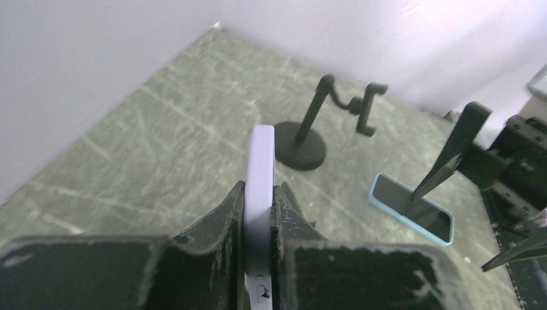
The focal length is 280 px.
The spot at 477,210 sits 0.535 metres from the camera.
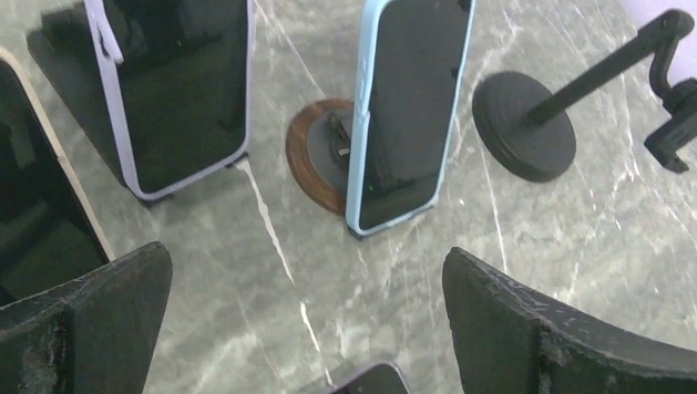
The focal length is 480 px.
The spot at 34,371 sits 0.077 metres from the camera.
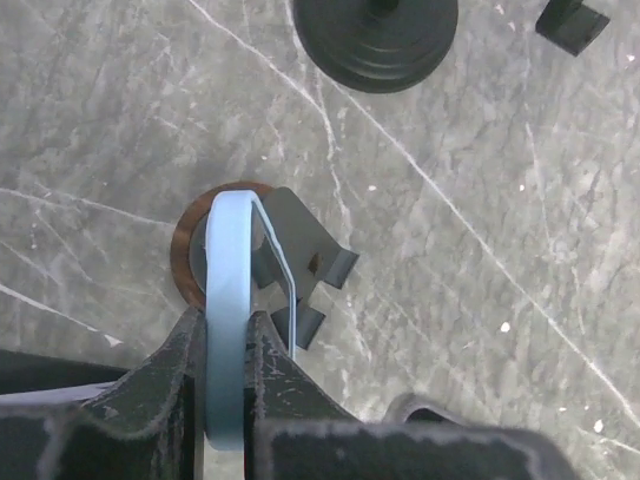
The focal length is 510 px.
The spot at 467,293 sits 0.358 metres from the camera.
